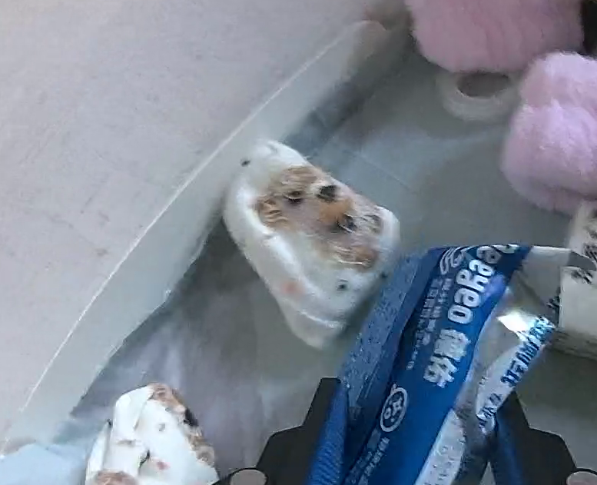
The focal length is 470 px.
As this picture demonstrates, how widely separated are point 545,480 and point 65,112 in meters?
0.244

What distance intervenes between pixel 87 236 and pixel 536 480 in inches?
8.63

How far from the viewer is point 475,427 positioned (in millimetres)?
100

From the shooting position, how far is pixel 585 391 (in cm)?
15.9

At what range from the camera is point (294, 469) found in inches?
3.48

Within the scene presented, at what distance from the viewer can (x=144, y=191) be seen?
0.260 meters

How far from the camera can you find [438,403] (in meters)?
0.103

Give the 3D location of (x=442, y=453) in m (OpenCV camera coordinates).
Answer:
(0.032, 0.049, 0.099)

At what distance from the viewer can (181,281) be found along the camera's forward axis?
0.277 meters

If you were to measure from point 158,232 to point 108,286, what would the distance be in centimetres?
4.6

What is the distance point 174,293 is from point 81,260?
0.067 metres

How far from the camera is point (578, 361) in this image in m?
0.165

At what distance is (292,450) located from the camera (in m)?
0.095

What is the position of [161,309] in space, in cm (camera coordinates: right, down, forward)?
(-8.0, 3.6, 26.4)

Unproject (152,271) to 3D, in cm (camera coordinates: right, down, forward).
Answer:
(-8.4, 1.5, 26.1)

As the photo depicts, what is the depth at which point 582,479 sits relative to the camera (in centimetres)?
6.8
